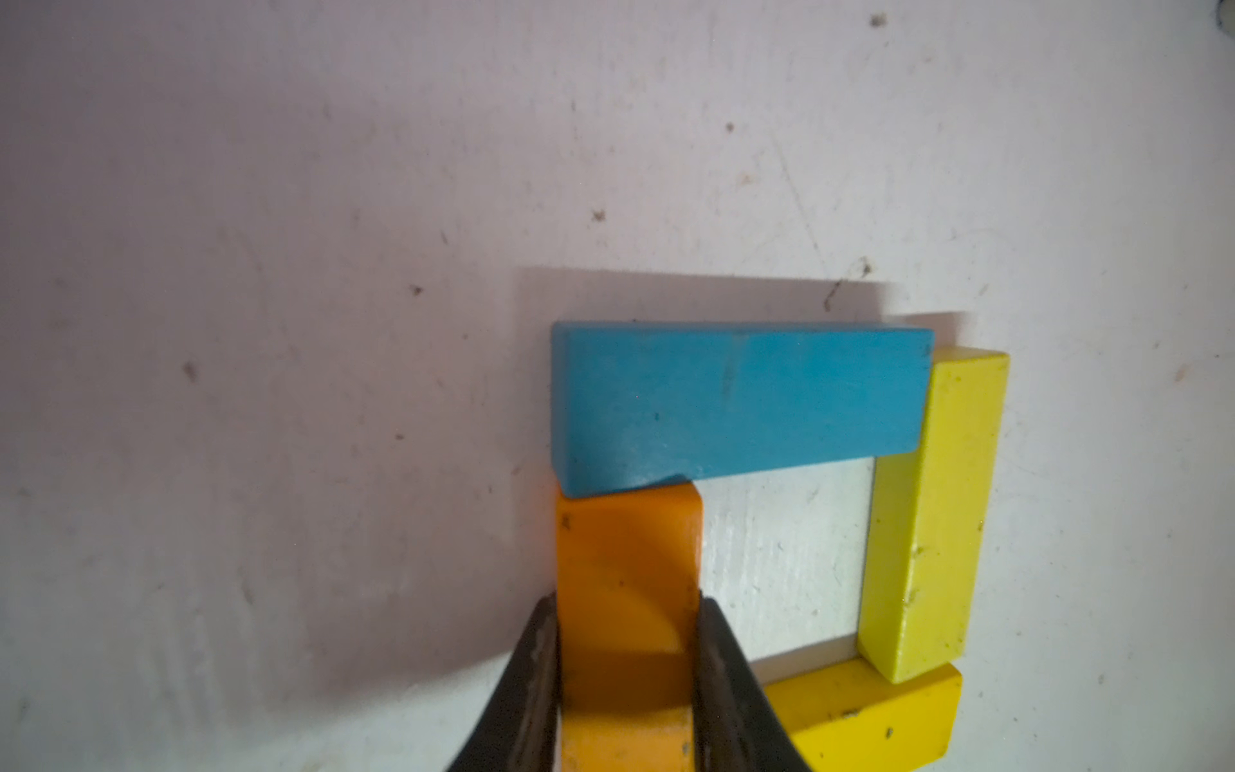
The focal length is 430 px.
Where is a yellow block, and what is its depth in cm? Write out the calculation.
Location: (933, 486)
Opposite edges: (872, 506), (983, 523)
Size in pixels = sqrt((983 - 872)^2 + (523 - 506)^2) = 112 px
Physical size: about 3.1 cm
Depth = focal length * physical size / size in pixels = 430 * 3.1 / 112 = 11.9 cm
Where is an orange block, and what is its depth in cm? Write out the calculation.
Location: (628, 537)
Opposite edges: (560, 628), (695, 627)
Size in pixels = sqrt((695 - 560)^2 + (628 - 627)^2) = 135 px
Physical size: about 2.6 cm
Depth = focal length * physical size / size in pixels = 430 * 2.6 / 135 = 8.3 cm
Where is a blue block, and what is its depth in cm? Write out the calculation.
Location: (679, 403)
Opposite edges: (742, 324), (742, 472)
Size in pixels = 472 - 324 = 148 px
Physical size: about 2.8 cm
Depth = focal length * physical size / size in pixels = 430 * 2.8 / 148 = 8.1 cm
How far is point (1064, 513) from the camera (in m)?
0.158
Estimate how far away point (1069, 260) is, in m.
0.131
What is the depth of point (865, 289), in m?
0.107
